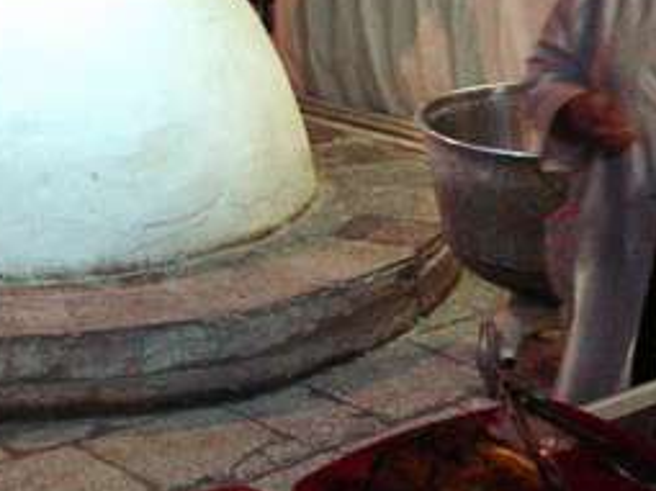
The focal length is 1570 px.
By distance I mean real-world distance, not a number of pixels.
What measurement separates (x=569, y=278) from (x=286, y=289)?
76.6 inches

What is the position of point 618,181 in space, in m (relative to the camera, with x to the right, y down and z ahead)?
(0.59, -0.13, 3.13)

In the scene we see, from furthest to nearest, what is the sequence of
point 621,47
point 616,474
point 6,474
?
point 6,474
point 621,47
point 616,474

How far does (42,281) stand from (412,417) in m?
1.29

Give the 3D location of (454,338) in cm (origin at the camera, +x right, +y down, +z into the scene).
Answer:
(45, 33, 567)

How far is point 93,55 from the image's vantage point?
204 inches

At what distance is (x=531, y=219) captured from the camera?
522 cm

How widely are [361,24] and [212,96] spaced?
12.3ft

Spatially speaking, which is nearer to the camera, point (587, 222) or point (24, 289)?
point (587, 222)

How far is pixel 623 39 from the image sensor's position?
307 cm

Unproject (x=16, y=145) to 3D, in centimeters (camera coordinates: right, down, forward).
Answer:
(-98, -32, 512)

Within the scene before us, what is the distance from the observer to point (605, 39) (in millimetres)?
3118

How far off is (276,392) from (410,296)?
73 centimetres

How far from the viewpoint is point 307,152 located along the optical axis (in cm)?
607

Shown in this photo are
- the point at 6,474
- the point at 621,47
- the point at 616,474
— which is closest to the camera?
the point at 616,474

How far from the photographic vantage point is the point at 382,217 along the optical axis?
599cm

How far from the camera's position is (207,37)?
18.0 ft

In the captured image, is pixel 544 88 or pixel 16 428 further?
pixel 16 428

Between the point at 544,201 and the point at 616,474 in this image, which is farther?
the point at 544,201

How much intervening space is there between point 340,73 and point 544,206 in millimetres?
4328

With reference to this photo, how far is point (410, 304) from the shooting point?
5694mm

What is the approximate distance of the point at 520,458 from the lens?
1.91 m

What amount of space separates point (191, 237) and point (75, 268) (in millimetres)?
408
